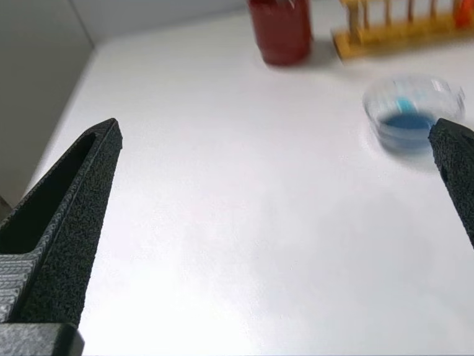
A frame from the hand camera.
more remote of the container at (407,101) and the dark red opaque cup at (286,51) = dark red opaque cup
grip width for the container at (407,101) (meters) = 0.09
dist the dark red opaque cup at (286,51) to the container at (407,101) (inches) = 7
